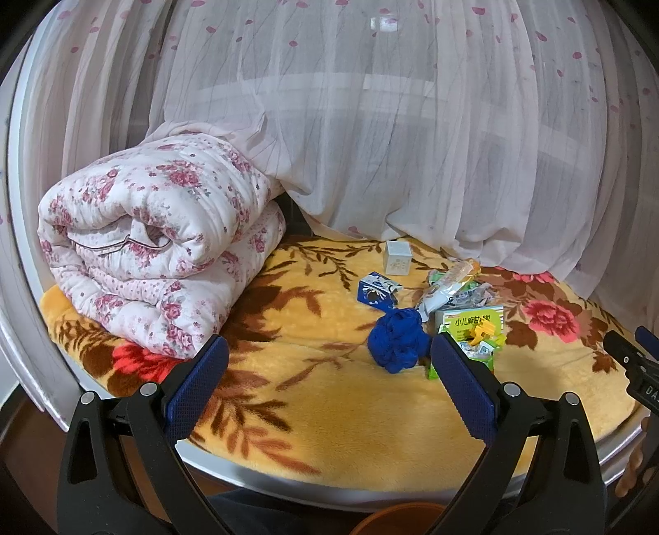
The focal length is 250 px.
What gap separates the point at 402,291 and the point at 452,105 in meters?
0.491

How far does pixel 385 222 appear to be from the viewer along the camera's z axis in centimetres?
72.0

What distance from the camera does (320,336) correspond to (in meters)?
0.417

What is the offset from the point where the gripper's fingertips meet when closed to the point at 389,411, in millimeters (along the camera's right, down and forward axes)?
(71, 140, 135)

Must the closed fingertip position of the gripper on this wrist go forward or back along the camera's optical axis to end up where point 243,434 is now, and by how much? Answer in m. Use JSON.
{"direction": "forward", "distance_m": 0.096}

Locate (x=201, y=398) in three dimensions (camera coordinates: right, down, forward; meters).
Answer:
(-0.049, 0.050, 0.078)

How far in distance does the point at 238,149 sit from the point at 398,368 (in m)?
0.495

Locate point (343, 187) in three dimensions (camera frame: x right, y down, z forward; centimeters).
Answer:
(3.3, -21.5, 65.3)

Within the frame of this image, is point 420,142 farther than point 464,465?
Yes

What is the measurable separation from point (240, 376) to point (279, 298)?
0.215 meters

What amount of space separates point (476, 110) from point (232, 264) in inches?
27.49

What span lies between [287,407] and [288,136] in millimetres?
549

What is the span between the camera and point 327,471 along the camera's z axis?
0.673ft

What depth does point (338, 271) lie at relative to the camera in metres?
0.604

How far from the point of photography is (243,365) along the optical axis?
0.320 m

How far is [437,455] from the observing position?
20.9 centimetres

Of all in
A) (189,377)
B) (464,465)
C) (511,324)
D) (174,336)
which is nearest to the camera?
(189,377)

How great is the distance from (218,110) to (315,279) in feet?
1.746

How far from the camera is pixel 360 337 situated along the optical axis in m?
0.417

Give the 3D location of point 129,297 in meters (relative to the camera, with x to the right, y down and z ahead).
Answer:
(-0.345, 0.051, 0.330)

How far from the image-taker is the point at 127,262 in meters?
0.309

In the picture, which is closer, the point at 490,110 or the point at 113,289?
the point at 113,289

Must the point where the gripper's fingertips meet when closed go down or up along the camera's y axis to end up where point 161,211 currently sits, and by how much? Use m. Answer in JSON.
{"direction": "up", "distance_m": 0.107}

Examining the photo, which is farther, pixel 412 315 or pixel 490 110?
pixel 490 110

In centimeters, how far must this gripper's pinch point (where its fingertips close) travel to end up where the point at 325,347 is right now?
27.2

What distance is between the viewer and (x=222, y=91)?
1.723 ft

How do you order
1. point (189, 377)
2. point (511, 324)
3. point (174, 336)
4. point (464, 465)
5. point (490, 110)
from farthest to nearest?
point (490, 110) > point (511, 324) > point (174, 336) > point (464, 465) > point (189, 377)
